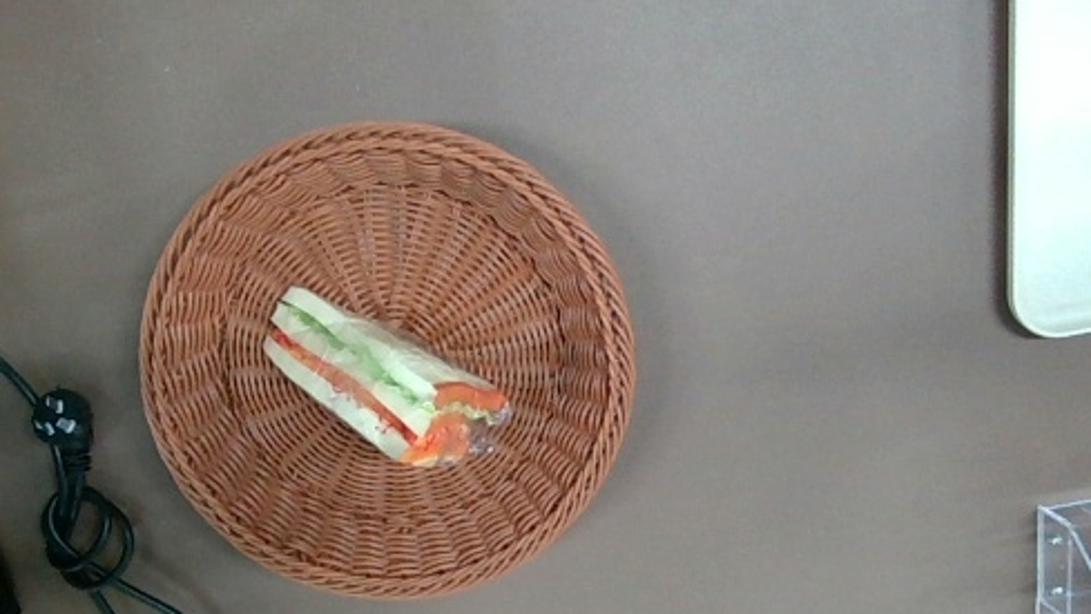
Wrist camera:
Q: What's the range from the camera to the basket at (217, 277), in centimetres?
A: 52.8 centimetres.
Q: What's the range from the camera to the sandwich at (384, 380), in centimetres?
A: 46.3 centimetres.
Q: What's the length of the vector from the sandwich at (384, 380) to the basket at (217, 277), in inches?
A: 5.6 inches.
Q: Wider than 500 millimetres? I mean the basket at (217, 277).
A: No.
